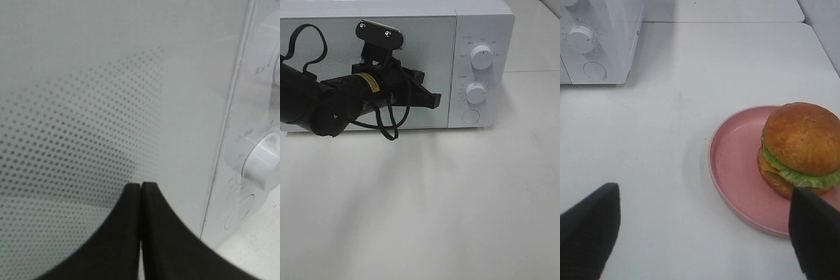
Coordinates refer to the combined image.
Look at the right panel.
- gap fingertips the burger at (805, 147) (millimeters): 242
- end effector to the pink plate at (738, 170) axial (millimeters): 265
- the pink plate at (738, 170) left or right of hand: right
